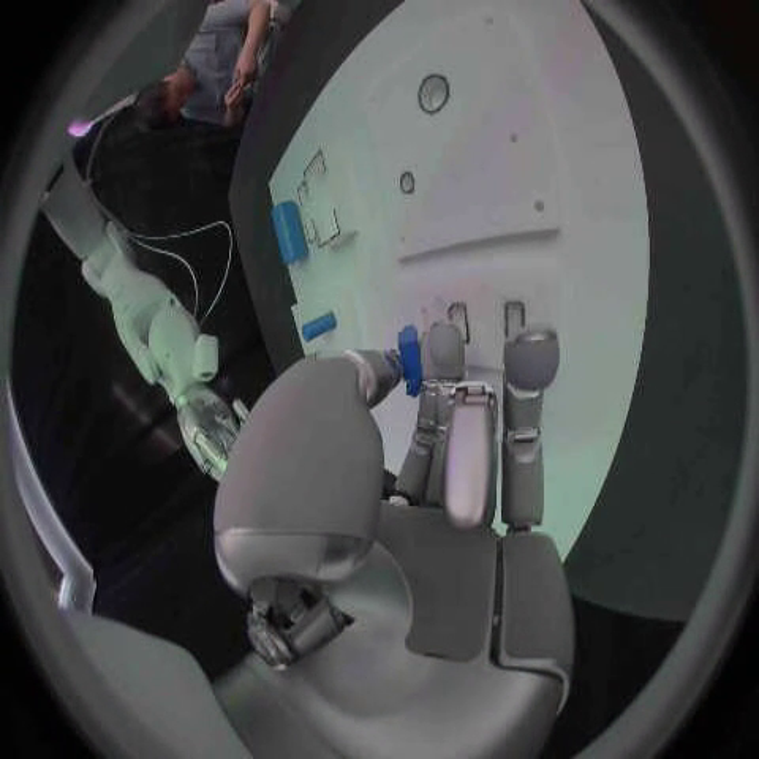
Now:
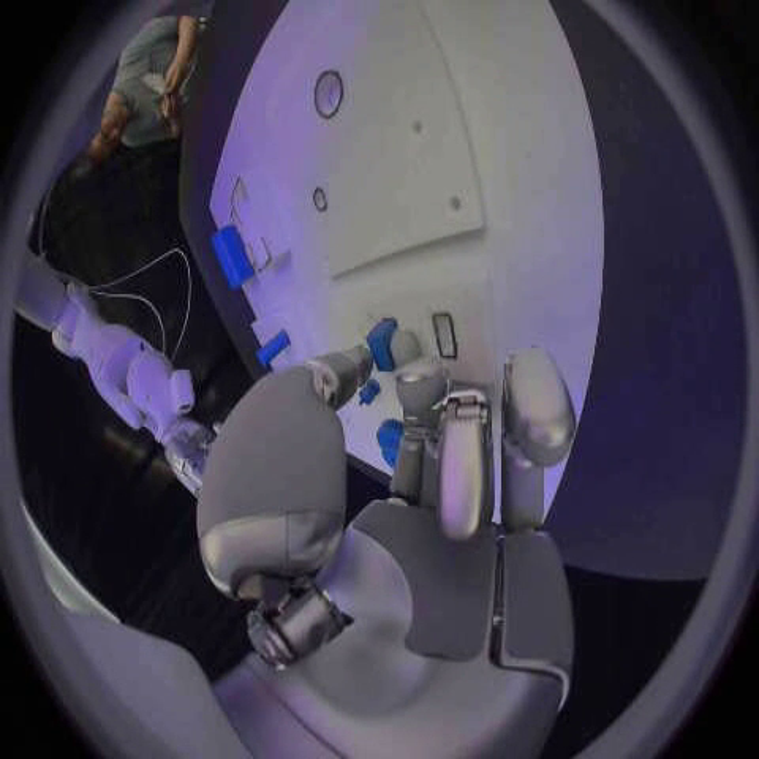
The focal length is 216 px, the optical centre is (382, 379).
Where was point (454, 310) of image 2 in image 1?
[527, 301]
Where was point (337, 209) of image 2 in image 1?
[425, 194]
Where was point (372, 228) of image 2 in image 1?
[458, 215]
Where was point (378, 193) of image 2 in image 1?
[470, 185]
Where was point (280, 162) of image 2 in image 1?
[368, 143]
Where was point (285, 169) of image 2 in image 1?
[372, 150]
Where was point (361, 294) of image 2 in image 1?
[432, 279]
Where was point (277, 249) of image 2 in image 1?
[344, 228]
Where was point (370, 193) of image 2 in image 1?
[462, 184]
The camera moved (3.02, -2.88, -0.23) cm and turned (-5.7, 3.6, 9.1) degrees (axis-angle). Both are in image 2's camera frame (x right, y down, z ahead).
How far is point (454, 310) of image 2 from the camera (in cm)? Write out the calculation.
Same point in image 1: (527, 301)
Lens distortion: too large to triangulate
Depth ~ 10.5 cm
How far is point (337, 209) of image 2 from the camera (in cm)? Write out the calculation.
Same point in image 1: (425, 194)
Lens distortion: too large to triangulate
Depth ~ 11.0 cm
